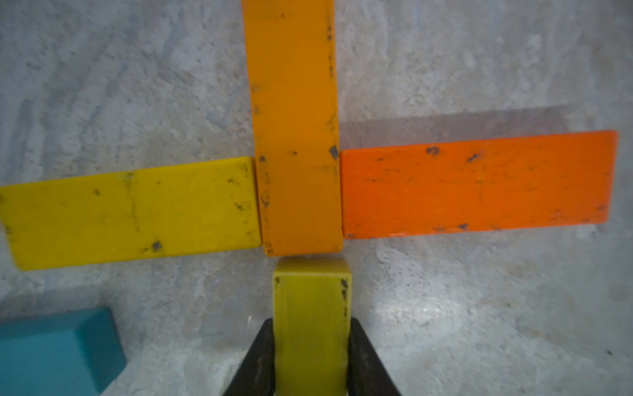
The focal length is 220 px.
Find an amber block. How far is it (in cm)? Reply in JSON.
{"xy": [295, 120], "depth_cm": 7.0}
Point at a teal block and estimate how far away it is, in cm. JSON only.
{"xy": [51, 349], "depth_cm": 8.3}
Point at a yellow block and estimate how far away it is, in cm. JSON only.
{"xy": [310, 291], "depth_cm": 7.7}
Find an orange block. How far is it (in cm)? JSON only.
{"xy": [475, 184], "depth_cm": 7.2}
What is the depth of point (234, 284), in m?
0.094
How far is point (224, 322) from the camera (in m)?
0.097
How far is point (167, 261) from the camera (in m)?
0.093
